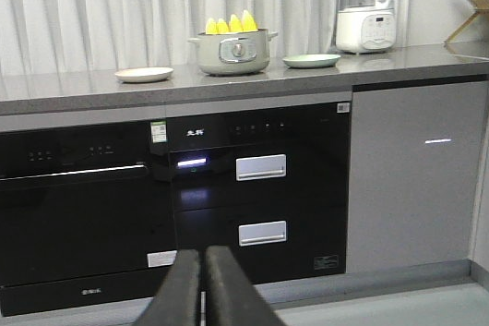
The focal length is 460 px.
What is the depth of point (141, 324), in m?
0.083
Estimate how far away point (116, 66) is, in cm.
193.7
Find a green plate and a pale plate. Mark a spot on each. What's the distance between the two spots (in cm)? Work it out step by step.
Green plate: pixel (312, 60), depth ≈ 154.0 cm
Pale plate: pixel (144, 73), depth ≈ 158.9 cm
Difference in the image plane ≈ 57.1 cm
Depth difference = 158.9 - 154.0 = 4.9 cm
Straight-line distance = sqrt(difference in the image plane^2 + depth difference^2) = sqrt(57.1^2 + 4.9^2) = 57.3 cm
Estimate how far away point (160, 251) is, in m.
1.507
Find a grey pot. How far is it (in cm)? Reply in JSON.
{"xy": [232, 53], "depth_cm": 143.5}
